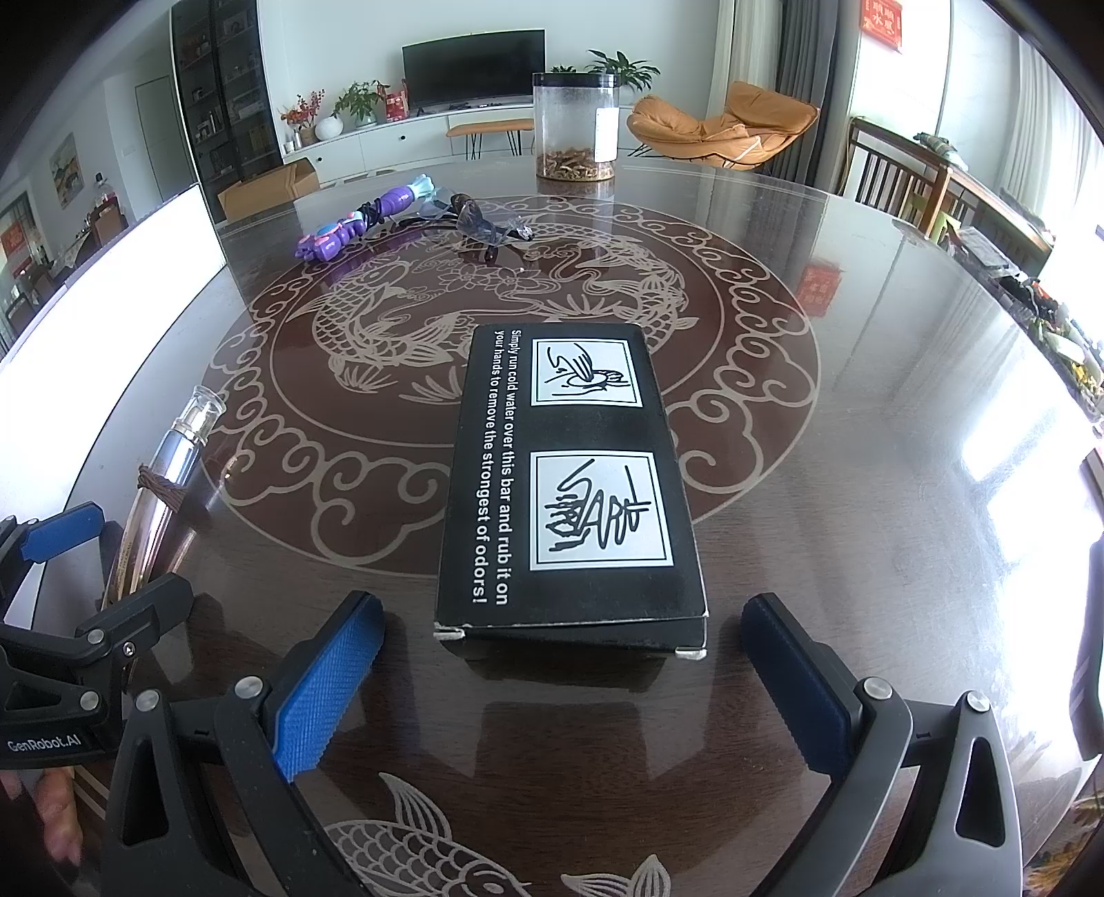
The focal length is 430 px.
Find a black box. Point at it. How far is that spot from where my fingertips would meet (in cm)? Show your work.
Where the fingertips would meet: pixel (562, 592), depth ≈ 12.9 cm
Black box: pixel (569, 537), depth ≈ 9.1 cm
Forward = object depth - fingertip depth = 9.1 - 12.9 = -3.8 cm
Right of the fingertips ≈ 0.1 cm
Down from the fingertips ≈ -2.3 cm
Total distance = sqrt(forward^2 + right^2 + down^2) = sqrt((-3.8)^2 + 0.1^2 + (-2.3)^2) = 4.4 cm
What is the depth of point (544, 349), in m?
0.13
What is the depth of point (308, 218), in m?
0.34
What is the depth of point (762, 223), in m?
0.30
